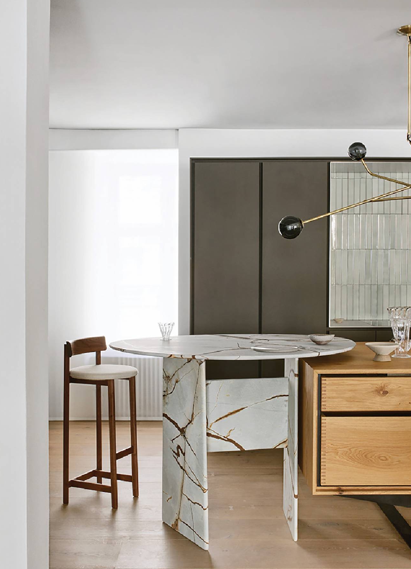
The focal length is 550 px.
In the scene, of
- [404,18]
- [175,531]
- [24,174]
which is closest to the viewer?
[24,174]

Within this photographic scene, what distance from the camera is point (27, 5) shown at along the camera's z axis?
4.95ft

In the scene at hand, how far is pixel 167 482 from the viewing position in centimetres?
298

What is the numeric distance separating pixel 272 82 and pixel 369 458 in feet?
7.35

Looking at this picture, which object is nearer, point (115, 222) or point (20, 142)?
point (20, 142)

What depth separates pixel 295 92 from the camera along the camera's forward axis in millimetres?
3545

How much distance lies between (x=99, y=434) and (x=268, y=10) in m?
2.65

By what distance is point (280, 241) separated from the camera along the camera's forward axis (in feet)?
14.0

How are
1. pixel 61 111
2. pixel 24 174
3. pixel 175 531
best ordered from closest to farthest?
pixel 24 174 → pixel 175 531 → pixel 61 111

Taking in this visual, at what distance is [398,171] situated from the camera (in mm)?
4305

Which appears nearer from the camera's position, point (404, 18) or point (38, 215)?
point (38, 215)

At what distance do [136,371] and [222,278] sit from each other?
124 cm

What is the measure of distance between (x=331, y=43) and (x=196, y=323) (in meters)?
2.29

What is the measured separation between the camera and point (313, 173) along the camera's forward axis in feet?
14.0

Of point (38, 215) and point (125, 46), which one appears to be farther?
point (125, 46)

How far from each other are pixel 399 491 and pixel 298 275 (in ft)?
6.59

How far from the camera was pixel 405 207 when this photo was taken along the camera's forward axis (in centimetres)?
430

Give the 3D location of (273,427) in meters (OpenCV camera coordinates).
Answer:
(0.36, 0.75, 2.88)

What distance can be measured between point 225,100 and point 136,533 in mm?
2731

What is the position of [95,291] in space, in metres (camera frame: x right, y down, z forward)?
(-1.02, 0.06, 5.04)

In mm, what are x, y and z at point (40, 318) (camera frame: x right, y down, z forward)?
(-505, 105, 1687)

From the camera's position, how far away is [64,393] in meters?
3.28

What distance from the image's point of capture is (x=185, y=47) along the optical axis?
2.82m
